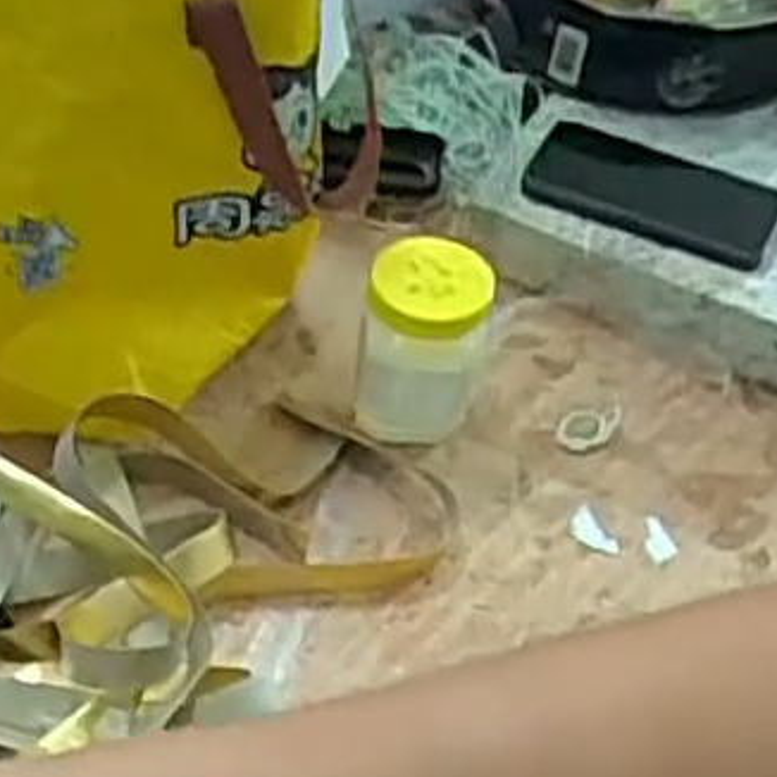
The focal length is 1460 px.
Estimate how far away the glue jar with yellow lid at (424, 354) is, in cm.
87.4
